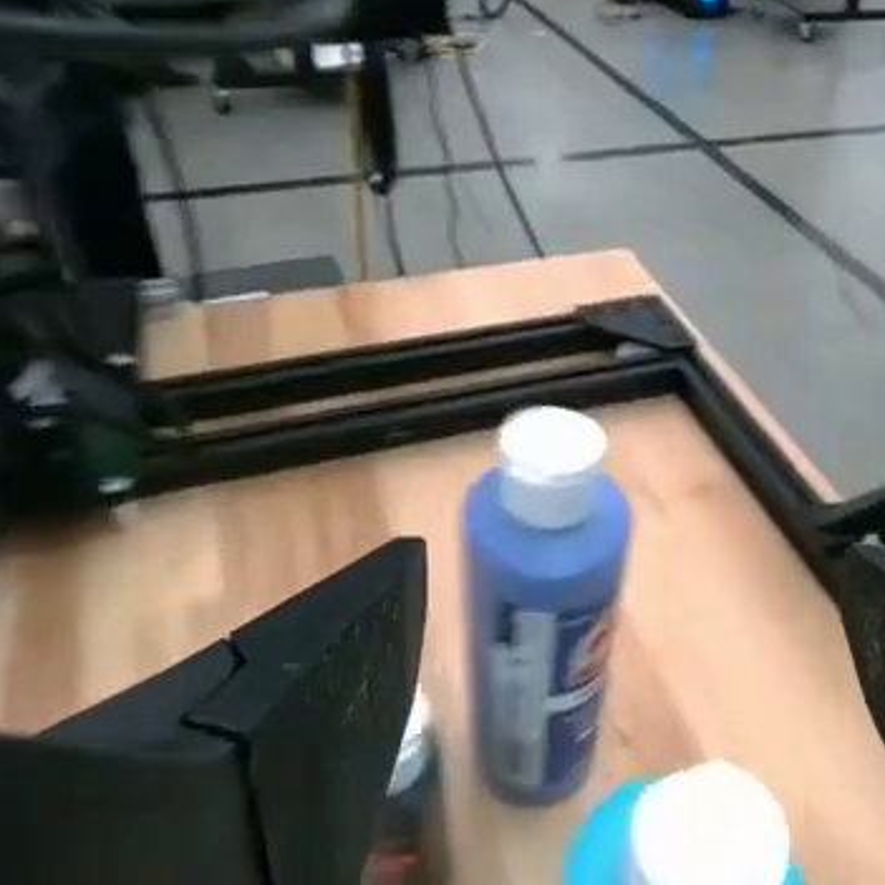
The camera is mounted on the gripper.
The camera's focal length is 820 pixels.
Does sliding the white cap at (709, 838) across to the tall purplish bottle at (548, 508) bring it closer to the camera or take it farther from the camera?
Farther
The white cap at (709, 838) doesn't move. Which way, right or left, does the tall purplish bottle need to travel in the image to reach it?
Right
Relative to the photo, should the white cap at (709, 838) be pushed down or up so it arrives at the tall purplish bottle?
Up
